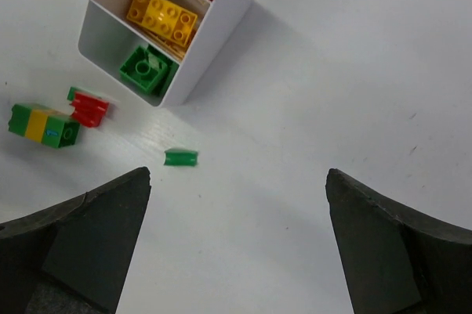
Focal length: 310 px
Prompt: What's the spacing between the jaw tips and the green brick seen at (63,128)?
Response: 10.3 inches

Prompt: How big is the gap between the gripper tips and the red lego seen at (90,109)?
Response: 9.9 inches

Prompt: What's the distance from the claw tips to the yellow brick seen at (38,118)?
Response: 11.0 inches

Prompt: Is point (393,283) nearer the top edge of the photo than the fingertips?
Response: no

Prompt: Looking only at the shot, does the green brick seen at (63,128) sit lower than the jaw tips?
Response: no

